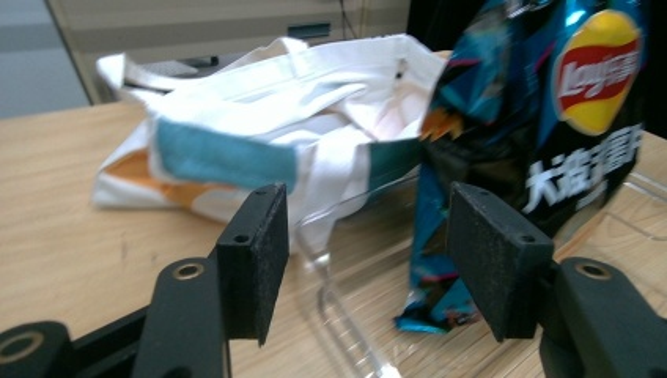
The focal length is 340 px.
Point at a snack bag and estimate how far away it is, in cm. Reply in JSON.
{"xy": [530, 126], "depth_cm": 15.3}
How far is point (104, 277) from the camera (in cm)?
25.0
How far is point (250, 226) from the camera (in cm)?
7.7
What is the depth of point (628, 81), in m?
0.17
